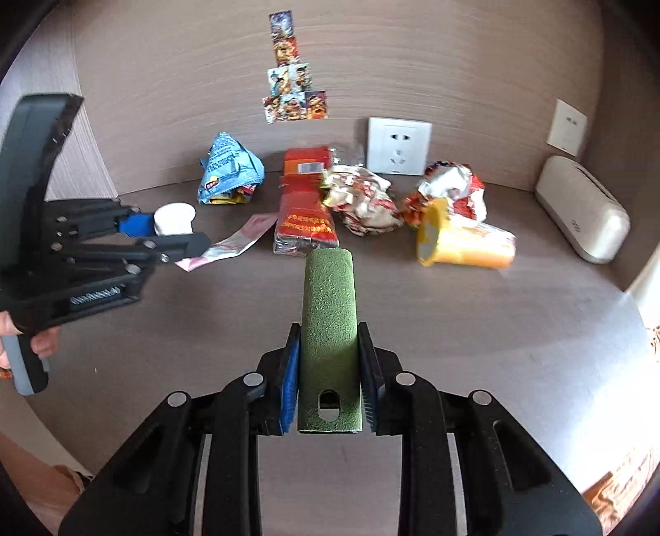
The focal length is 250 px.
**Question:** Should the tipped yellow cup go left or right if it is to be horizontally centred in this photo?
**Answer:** left

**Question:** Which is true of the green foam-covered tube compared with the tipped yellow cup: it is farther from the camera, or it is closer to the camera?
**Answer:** closer

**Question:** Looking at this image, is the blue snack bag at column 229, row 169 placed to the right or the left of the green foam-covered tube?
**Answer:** left

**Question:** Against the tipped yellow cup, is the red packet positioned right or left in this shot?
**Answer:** left

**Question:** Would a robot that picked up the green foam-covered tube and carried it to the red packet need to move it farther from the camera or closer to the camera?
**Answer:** farther

